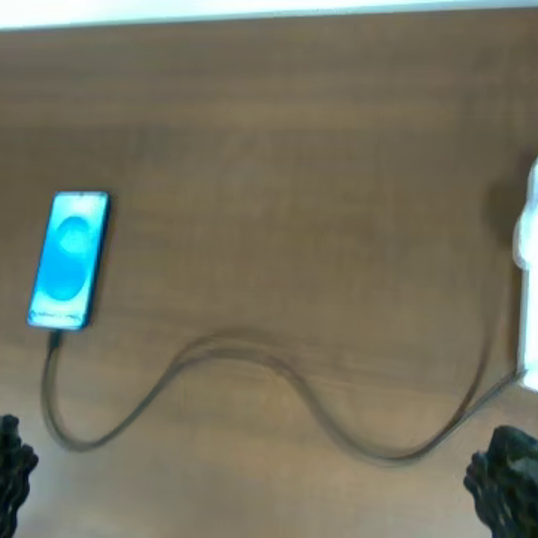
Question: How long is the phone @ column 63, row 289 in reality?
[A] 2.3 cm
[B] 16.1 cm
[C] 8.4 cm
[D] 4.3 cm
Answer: [B]

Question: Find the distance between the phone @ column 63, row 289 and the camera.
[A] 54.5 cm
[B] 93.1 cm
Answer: [A]

